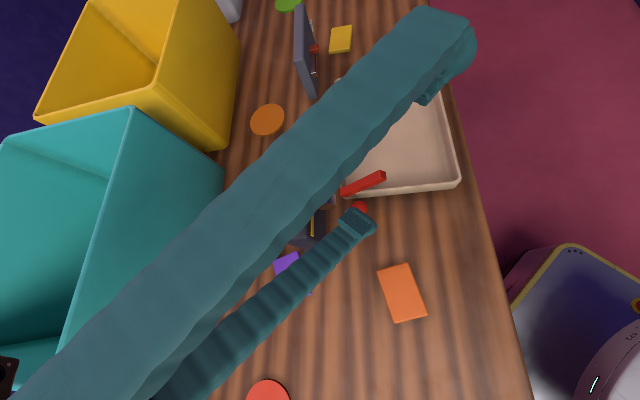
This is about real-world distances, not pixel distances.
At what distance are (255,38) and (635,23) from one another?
6.318 feet

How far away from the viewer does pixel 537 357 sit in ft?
2.191

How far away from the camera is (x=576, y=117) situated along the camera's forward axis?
3.616 ft

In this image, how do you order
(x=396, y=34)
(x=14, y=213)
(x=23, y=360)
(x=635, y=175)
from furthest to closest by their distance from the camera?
(x=635, y=175), (x=14, y=213), (x=23, y=360), (x=396, y=34)

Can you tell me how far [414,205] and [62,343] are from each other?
21.30 inches

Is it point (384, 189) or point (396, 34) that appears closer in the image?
point (396, 34)

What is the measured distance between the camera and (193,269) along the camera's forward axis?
0.086 meters

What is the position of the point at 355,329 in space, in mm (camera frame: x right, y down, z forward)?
(63, 230, 404)

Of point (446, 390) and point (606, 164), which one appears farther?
point (606, 164)

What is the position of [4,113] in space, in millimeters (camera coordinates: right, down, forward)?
(-1721, -472, 1239)

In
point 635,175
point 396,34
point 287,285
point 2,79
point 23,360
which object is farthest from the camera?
point 2,79

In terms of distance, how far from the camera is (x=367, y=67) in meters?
0.115

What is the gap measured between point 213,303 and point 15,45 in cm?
229.7

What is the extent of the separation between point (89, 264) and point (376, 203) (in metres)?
0.456

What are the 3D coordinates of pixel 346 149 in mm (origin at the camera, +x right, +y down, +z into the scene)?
(11, -22, 98)

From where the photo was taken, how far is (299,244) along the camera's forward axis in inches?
14.96

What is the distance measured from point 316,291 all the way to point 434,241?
0.241 m

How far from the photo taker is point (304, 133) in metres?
0.104

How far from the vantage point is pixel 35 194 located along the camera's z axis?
1.588 ft

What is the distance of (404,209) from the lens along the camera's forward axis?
0.448m

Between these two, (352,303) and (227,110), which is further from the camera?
(227,110)

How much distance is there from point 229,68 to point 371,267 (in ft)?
2.163

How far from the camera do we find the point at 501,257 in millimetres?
1002
